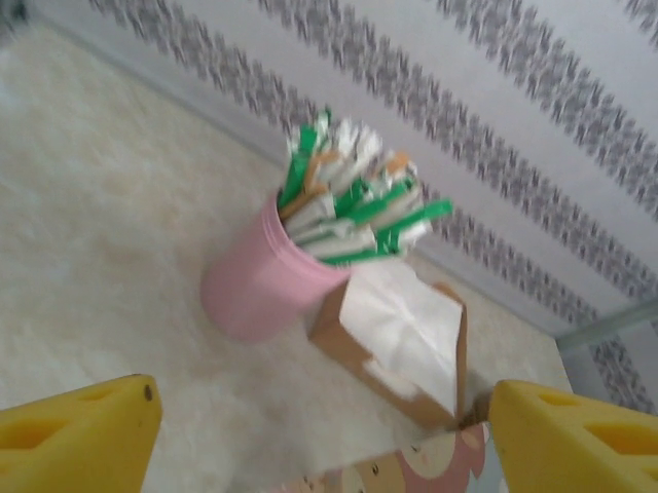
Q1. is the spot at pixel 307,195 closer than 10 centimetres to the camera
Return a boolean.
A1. false

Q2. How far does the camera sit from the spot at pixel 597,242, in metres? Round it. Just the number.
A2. 0.75

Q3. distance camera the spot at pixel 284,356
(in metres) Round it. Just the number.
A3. 0.45

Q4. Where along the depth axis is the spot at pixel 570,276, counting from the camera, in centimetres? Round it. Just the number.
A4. 82

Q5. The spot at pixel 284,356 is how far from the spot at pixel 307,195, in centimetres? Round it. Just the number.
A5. 23

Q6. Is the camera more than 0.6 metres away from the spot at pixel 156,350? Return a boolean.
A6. false

